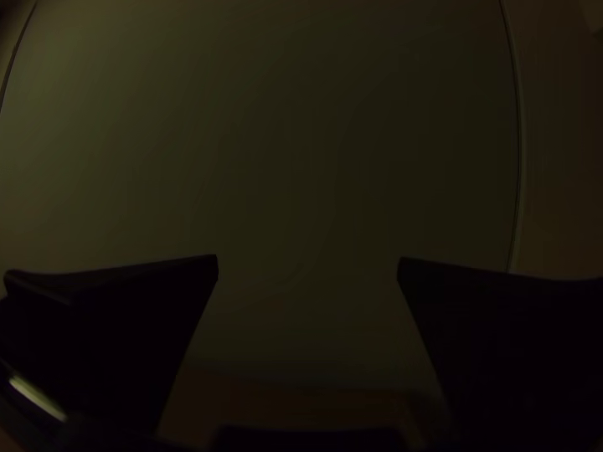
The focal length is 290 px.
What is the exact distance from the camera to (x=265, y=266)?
1.972 feet

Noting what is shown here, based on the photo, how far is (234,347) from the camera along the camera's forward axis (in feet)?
2.035

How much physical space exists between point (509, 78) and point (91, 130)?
112.8 centimetres

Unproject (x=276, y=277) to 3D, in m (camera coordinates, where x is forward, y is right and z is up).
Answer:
(0.603, -0.052, -0.110)

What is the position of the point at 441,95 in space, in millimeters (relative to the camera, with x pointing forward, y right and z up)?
(558, 325, 293)

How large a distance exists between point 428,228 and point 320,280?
26.0cm

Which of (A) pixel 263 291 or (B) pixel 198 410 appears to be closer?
(B) pixel 198 410

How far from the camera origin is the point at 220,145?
0.580 m

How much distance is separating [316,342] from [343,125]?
1.579 feet

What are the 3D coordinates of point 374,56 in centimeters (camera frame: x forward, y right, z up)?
(55.4, 16.6, 38.0)

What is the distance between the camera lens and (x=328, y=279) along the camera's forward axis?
1.972ft

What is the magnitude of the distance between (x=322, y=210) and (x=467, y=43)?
58.2 centimetres

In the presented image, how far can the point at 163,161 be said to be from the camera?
0.586m

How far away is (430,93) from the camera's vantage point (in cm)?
55.8

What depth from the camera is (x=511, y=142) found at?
560 millimetres

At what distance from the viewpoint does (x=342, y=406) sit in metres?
0.533

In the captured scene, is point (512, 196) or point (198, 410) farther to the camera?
point (512, 196)

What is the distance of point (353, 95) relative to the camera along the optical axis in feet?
1.852

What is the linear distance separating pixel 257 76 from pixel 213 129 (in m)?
0.151

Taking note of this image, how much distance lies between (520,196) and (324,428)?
26.97 inches
